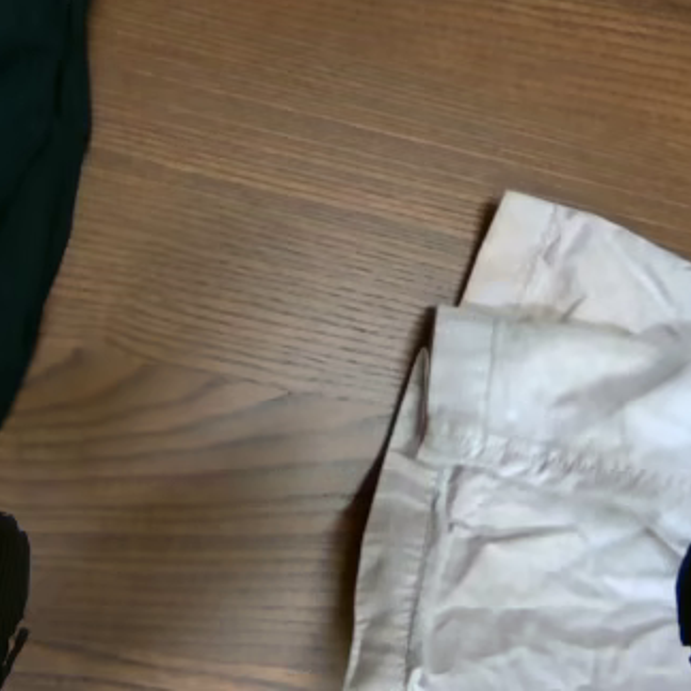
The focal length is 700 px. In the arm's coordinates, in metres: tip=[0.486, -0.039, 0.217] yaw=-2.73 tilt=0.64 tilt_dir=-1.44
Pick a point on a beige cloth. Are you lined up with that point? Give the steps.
Beige cloth: pixel (634, 410)
Spot straight below the gripper: (254, 460)
Gap right in the picture ≈ 0.168 m
Gap up in the picture ≈ 0.024 m
Picture right, in the arm's axes = (cos(yaw), sin(yaw)) = (cos(-2.73), sin(-2.73)) = (-0.916, -0.400)
Picture up, in the arm's axes = (-sin(yaw), cos(yaw)) = (0.400, -0.916)
Move = gap right · picture right + gap up · picture up = 0.168 · (-0.916, -0.400) + 0.024 · (0.400, -0.916) = (-0.144, -0.089) m
Target = tip + move = (0.486, -0.039) + (-0.144, -0.089) = (0.342, -0.128) m
Length of the move = √((-0.144)² + (-0.089)²) = 0.169 m
Lined up (within 0.02 m)? 0.169 ≥ 0.02, so no
